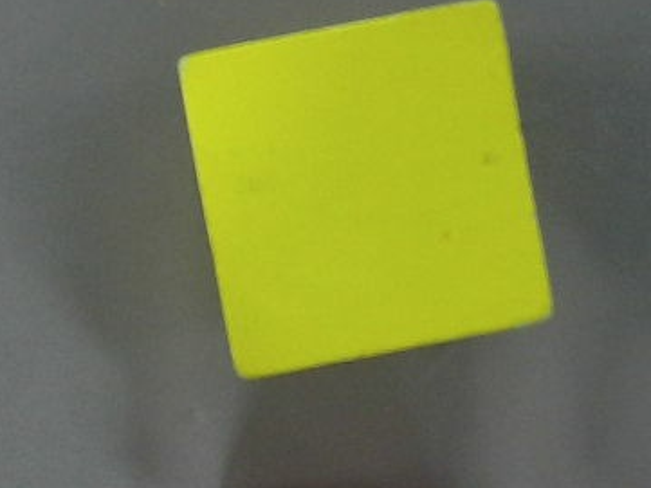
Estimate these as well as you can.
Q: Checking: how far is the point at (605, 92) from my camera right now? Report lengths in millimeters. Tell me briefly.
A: The distance between the lens and the point at (605, 92) is 183 millimeters.
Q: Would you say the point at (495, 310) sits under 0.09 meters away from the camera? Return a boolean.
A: false
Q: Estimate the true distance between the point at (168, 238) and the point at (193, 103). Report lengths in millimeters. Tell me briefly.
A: The real-world distance between the point at (168, 238) and the point at (193, 103) is approximately 57 millimeters.
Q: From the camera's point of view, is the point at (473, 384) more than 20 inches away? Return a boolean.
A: false
